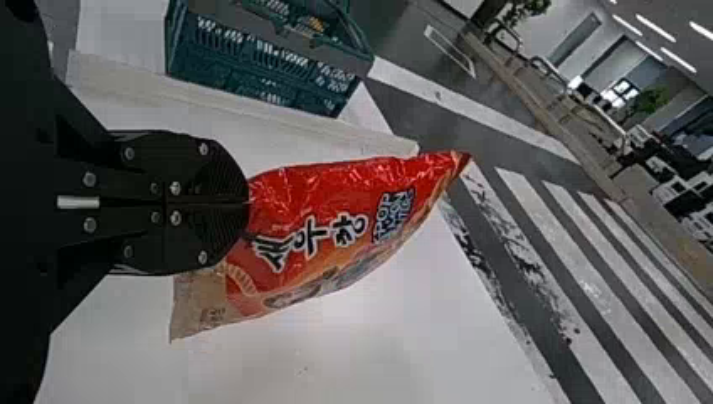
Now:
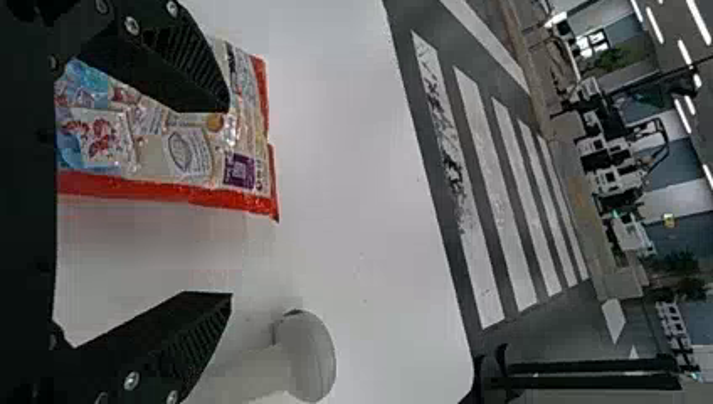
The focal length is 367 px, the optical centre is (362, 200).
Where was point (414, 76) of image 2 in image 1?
[462, 193]
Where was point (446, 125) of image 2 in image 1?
[508, 227]
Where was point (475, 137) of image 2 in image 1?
[541, 228]
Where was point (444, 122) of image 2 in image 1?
[505, 225]
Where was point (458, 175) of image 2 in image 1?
[540, 277]
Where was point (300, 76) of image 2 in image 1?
[383, 330]
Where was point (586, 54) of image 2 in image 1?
[618, 104]
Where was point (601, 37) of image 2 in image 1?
[626, 86]
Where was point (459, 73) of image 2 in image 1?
[502, 171]
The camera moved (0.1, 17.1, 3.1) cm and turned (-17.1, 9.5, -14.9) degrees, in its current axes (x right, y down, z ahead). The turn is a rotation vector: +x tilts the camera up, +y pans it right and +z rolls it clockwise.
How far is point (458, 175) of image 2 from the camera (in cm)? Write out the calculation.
Match in image 1: (540, 277)
Lens distortion: small
Corrected for the turn = (540, 277) rotated by (17.1, -9.5, 14.9) degrees = (456, 198)
Parallax in y = 198 - 175 = 23 px
Pixels from centre = 198 - 200 = -2 px
Depth = (focal length × move down - pixels from centre × move ahead) / parallax = (367 × 17.1 - (-2) × 3.1) / 23 = (6275.7 - (-6.2)) / 23 = 6281.9 / 23 = 273.1 cm
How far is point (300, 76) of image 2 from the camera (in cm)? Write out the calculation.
Match in image 1: (383, 330)
Lens distortion: small
Corrected for the turn = (383, 330) rotated by (17.1, -9.5, 14.9) degrees = (304, 210)
Parallax in y = 210 - 76 = 134 px
Pixels from centre = 210 - 200 = 10 px
Depth = (focal length × move down - pixels from centre × move ahead) / parallax = (367 × 17.1 - 10 × 3.1) / 134 = (6275.7 - 31) / 134 = 6244.7 / 134 = 46.6 cm
